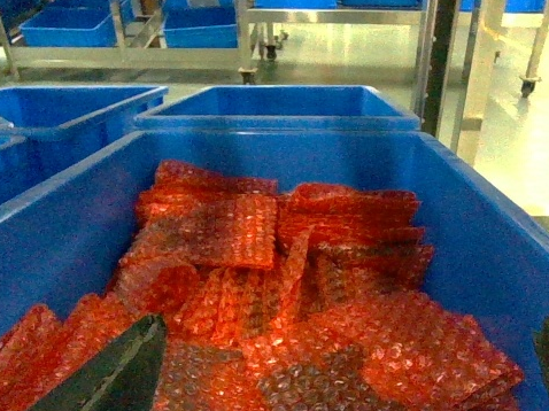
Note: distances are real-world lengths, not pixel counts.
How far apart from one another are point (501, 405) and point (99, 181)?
0.36m

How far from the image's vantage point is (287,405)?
0.806 feet

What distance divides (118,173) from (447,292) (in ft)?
1.09

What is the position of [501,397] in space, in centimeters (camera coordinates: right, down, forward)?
(13.2, 11.2, 25.6)

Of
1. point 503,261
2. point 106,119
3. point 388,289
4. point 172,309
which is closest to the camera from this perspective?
point 503,261

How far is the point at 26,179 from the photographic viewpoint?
55.0cm

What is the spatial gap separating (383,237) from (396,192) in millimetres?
56

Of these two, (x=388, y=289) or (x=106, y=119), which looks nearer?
(x=388, y=289)

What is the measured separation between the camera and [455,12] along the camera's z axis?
72.7cm

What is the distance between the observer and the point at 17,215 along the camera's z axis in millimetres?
314

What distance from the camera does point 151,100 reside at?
0.92 meters

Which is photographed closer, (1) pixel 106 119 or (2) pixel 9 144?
(2) pixel 9 144

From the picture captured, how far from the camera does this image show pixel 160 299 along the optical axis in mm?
347

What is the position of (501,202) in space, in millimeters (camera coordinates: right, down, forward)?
(162, -2, 319)

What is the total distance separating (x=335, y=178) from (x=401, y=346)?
1.030ft

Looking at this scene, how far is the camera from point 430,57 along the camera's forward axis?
0.76 metres

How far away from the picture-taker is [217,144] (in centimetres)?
55.2

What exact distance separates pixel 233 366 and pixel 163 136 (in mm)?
341

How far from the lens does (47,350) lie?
0.27 meters

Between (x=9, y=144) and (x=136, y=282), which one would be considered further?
(x=9, y=144)

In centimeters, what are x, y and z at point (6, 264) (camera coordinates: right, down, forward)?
(-16.8, 3.8, 30.0)

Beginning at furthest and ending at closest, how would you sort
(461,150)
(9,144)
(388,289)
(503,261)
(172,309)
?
(461,150) > (9,144) > (388,289) > (172,309) > (503,261)

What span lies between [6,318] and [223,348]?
5.32 inches
